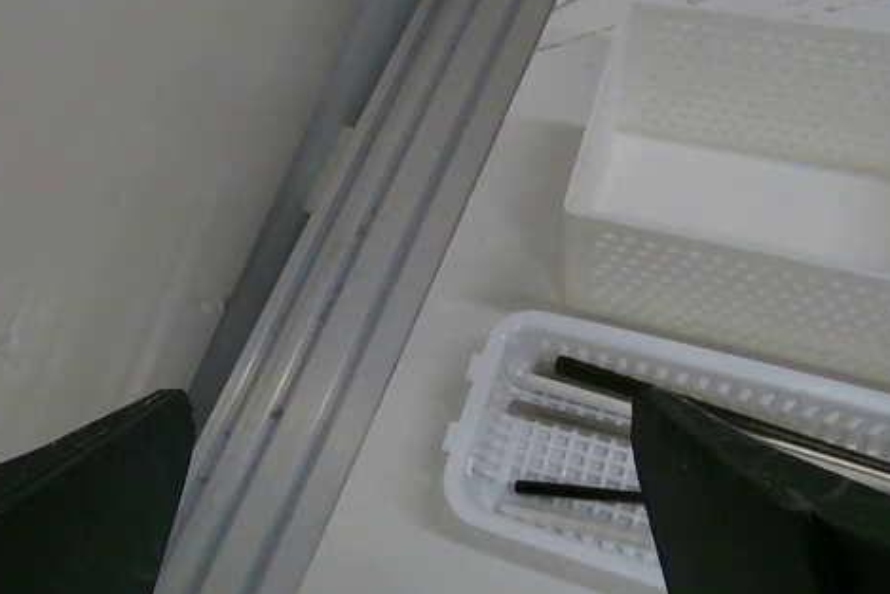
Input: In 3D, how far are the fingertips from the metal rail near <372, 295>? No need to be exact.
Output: 290 mm
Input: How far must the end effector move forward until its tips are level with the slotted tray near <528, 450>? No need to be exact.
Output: 101 mm
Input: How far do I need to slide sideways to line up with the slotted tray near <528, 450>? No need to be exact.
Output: right: 53 mm
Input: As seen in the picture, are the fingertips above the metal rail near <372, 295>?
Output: no
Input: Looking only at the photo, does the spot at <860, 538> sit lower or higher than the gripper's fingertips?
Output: lower
